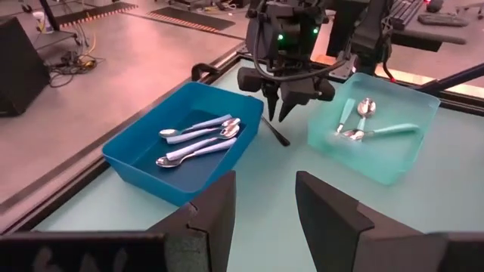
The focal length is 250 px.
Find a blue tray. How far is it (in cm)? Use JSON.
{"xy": [200, 102], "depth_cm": 56.9}
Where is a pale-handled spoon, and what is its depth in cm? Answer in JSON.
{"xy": [163, 162], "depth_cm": 44.6}
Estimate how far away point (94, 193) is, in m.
0.402
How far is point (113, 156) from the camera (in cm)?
41.2
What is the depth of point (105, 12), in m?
3.998
